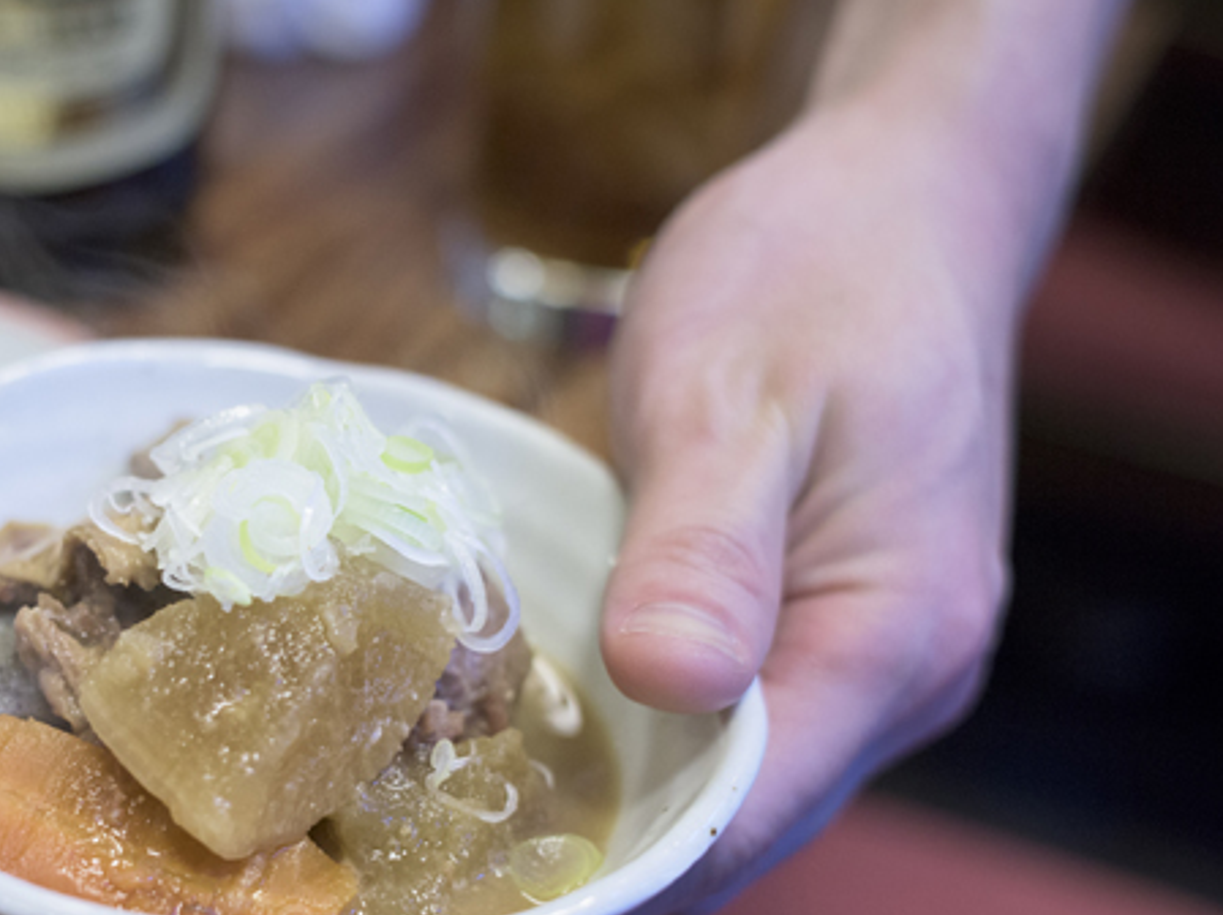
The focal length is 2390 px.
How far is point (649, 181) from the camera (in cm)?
55.3
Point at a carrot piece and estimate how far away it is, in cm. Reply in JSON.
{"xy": [113, 837], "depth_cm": 31.5}
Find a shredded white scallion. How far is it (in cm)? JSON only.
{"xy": [320, 510], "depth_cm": 32.6}
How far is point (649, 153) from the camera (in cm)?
54.9
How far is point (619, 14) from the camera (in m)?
0.531
